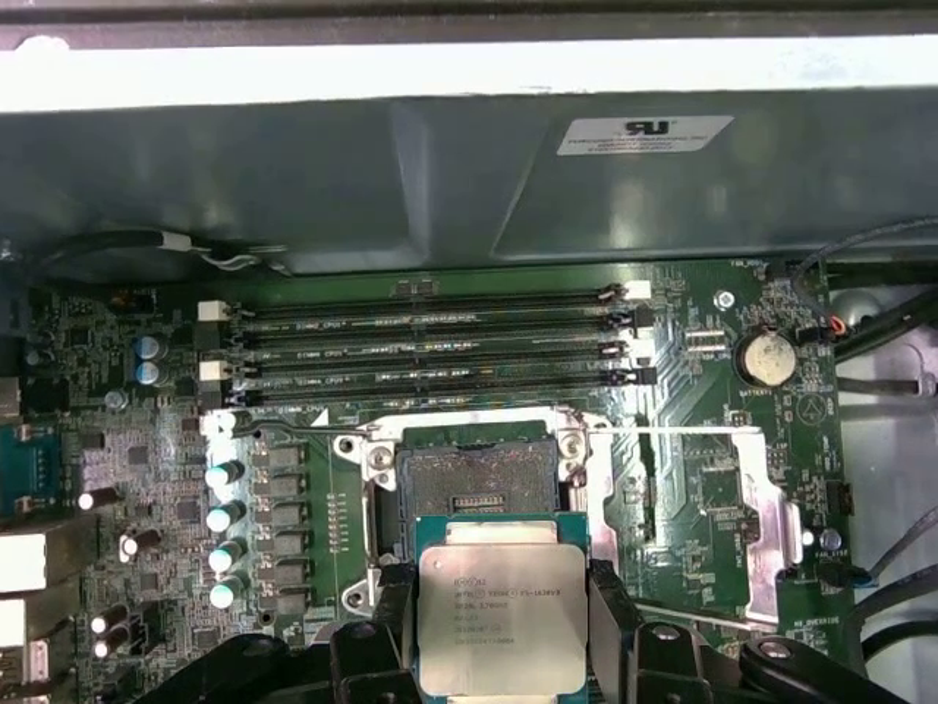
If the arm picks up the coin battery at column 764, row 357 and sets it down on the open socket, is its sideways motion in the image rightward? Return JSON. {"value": "no"}
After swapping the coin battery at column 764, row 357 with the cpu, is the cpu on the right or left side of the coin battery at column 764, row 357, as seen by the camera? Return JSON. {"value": "right"}
